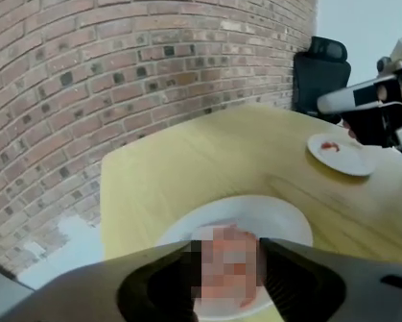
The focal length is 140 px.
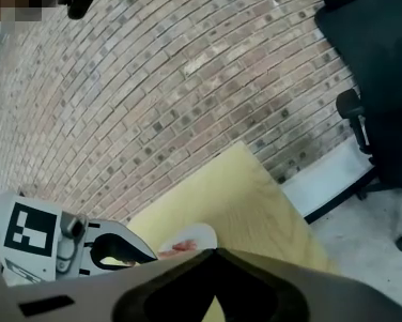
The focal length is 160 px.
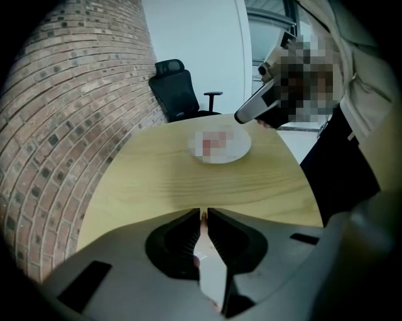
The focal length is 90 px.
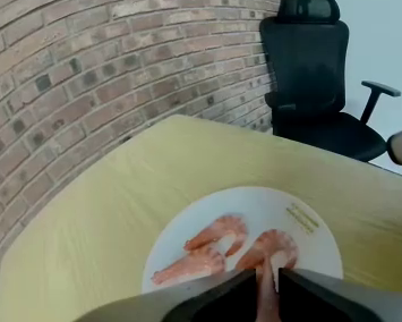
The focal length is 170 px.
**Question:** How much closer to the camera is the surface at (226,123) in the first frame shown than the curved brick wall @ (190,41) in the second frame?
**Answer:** 21.6 cm

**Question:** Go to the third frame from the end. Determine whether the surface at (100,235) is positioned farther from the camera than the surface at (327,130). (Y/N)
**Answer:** N

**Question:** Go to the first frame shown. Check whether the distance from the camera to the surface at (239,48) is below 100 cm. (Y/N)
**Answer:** Y

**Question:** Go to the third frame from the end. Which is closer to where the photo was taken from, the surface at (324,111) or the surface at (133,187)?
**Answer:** The surface at (324,111)

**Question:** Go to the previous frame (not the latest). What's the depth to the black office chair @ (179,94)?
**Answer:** 94.8 cm

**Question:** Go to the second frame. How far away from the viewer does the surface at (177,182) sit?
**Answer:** 86.4 cm

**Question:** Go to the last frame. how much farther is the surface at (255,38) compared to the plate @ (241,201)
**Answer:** 64.0 cm

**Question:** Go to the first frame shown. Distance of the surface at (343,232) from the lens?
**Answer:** 10.6 cm

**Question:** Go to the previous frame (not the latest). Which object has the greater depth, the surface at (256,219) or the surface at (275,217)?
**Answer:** The surface at (275,217)

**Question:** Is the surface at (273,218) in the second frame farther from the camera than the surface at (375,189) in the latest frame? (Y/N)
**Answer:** Y

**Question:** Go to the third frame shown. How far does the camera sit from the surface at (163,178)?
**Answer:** 20.7 cm

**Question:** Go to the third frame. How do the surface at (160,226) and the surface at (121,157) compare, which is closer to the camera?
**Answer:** The surface at (160,226)

